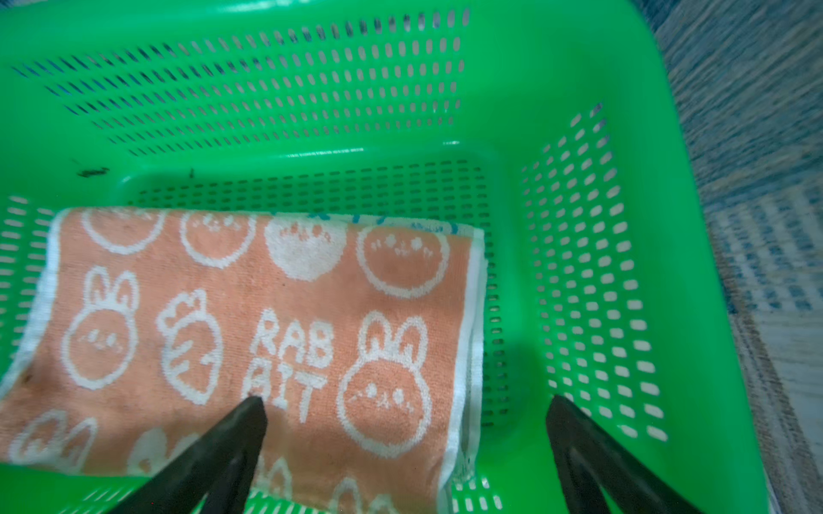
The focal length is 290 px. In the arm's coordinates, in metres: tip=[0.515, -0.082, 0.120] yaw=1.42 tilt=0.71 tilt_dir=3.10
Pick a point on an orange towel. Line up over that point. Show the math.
Orange towel: pixel (249, 329)
Spot straight below the gripper: (413, 385)
Error right in the image ≈ -0.097 m
Error up in the image ≈ 0.027 m
Image right, in the arm's axes = (cos(yaw), sin(yaw)) = (cos(1.42), sin(1.42)) = (0.150, 0.989)
Image up, in the arm's axes = (-sin(yaw), cos(yaw)) = (-0.989, 0.150)
Move = error right · image right + error up · image up = -0.097 · (0.150, 0.989) + 0.027 · (-0.989, 0.150) = (-0.041, -0.092) m
New position = tip + move = (0.515, -0.082) + (-0.041, -0.092) = (0.474, -0.174) m
Distance to move = √((-0.041)² + (-0.092)²) = 0.101 m
Already lined up (within 0.02 m)? 0.101 ≥ 0.02, so no
